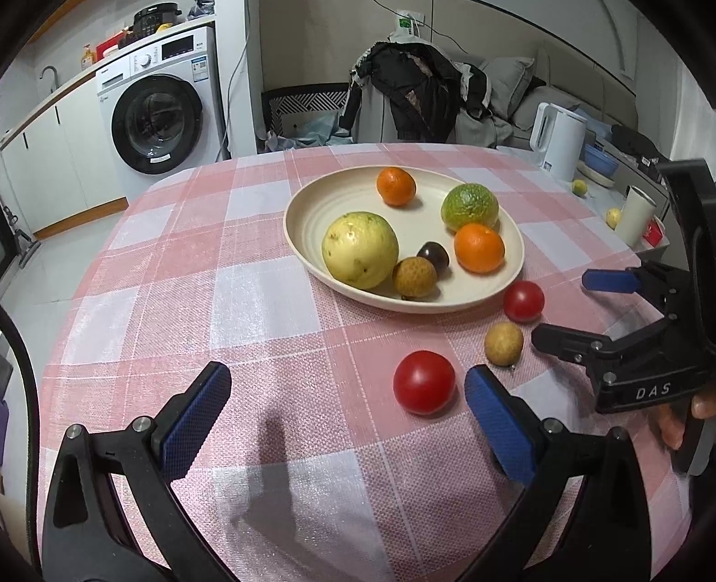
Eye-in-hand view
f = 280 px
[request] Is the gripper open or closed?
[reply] Open
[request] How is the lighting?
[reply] Bright enough to see clearly
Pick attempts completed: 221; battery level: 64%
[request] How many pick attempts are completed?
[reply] 221 attempts
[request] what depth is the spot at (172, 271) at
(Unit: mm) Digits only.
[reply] 235
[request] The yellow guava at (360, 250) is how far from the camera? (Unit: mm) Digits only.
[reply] 183
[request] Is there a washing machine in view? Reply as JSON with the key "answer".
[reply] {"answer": "yes"}
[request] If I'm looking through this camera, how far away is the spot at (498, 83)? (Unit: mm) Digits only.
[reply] 1197
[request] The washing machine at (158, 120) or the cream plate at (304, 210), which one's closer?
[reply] cream plate
